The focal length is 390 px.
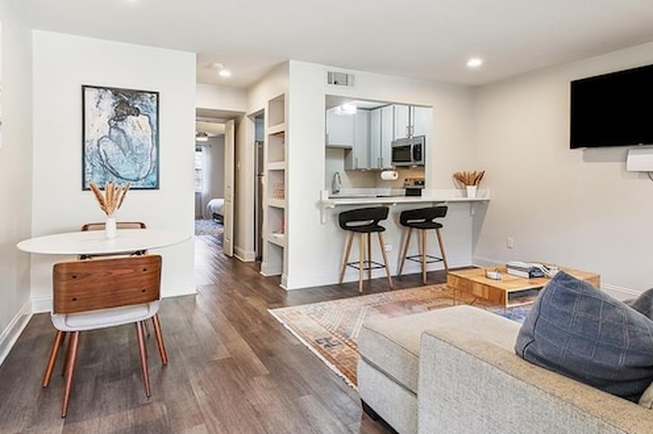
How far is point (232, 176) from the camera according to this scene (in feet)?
18.9

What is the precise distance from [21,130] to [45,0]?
0.98 metres

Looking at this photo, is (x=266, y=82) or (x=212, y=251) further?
(x=212, y=251)

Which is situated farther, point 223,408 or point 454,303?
point 454,303

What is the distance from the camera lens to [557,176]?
4396 millimetres

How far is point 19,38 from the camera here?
2.80 meters

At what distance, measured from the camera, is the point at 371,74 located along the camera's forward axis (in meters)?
4.55

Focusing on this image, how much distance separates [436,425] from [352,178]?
5.18m

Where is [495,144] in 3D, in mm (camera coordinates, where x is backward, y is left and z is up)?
(-5077, -2160, 948)

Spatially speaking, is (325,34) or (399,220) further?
(399,220)

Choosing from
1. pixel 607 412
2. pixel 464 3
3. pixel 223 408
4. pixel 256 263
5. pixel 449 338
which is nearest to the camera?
pixel 607 412

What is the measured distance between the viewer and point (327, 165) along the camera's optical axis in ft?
20.6

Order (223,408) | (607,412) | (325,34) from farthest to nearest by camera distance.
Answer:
(325,34), (223,408), (607,412)

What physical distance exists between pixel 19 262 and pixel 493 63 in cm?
476

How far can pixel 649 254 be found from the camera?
147 inches

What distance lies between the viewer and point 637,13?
2.96 m

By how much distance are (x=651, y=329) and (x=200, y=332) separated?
8.66ft

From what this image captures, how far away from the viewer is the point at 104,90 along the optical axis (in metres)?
3.40

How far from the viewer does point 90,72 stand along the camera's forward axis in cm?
334

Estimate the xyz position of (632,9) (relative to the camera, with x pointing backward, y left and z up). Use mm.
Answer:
(-2893, -2241, 1528)

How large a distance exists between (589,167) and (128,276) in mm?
4334

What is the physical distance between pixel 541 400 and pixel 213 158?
11.2 metres

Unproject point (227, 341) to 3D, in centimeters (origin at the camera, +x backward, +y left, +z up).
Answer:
(-278, 70, -87)
